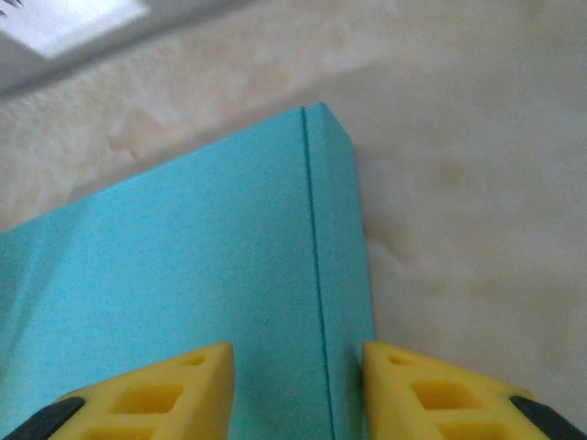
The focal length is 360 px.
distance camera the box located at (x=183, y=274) 11.7 cm
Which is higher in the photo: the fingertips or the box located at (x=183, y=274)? The box located at (x=183, y=274)
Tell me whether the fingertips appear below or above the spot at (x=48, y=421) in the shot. Above
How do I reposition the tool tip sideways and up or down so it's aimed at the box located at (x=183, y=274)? Left 3.6 cm, up 0.7 cm
